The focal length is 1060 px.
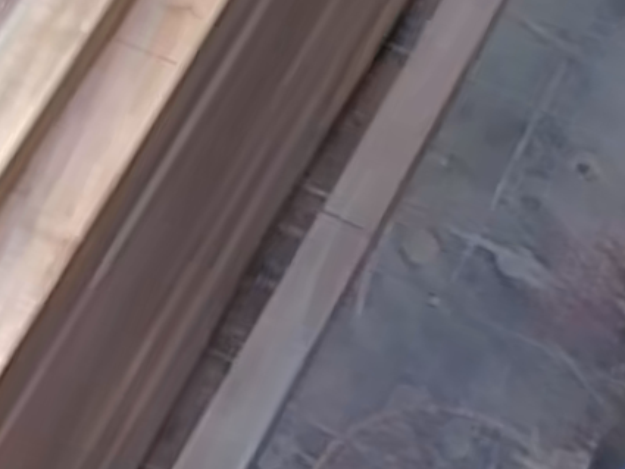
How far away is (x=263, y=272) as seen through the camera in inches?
30.01

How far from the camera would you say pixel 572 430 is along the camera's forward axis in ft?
2.310

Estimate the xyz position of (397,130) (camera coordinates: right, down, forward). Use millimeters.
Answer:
(65, -79, 796)

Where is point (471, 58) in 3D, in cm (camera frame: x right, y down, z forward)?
(12.4, -13.8, 81.5)

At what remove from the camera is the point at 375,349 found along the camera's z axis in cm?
73.9

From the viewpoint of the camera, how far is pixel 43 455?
608 mm

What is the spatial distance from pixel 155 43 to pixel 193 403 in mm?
300

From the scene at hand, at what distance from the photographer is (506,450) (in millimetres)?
705

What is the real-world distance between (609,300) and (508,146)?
0.460 ft

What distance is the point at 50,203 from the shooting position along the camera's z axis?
503 mm

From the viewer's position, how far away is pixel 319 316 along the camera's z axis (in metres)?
0.745

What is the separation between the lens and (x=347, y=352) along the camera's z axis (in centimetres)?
74.0

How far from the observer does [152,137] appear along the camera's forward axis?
51.8 centimetres

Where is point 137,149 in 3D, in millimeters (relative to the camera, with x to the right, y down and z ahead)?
(-82, -41, 514)

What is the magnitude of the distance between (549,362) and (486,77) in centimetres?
22.9
